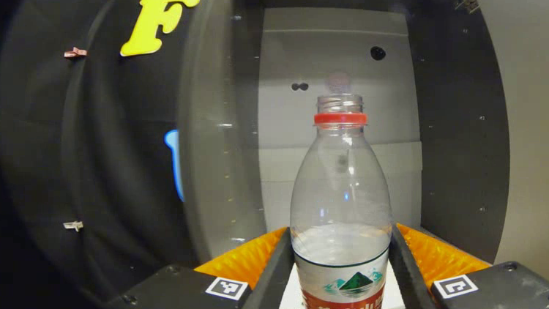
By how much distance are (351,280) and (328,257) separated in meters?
0.023

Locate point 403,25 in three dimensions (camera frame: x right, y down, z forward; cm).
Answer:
(30.5, -36.4, 44.4)

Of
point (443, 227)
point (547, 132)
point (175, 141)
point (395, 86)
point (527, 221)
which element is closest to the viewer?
point (547, 132)

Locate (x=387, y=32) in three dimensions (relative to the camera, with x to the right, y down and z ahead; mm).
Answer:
(258, -334, 452)

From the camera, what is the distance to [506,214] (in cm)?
18.9

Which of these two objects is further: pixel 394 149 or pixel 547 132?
pixel 394 149

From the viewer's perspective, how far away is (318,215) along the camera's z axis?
0.118 m

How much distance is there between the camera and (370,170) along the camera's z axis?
11.8 cm

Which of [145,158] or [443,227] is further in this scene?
[145,158]

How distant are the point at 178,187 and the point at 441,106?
28.78 inches

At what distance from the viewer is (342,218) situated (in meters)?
0.112

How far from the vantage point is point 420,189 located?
46.4cm

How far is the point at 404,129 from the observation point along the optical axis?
45.9 cm

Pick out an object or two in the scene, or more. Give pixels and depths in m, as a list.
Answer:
- bottle [340, 217]: 0.113 m

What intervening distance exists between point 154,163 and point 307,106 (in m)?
0.522

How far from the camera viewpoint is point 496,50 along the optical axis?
6.82 inches

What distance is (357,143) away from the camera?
0.121 metres

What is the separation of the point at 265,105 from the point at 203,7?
30.7 centimetres
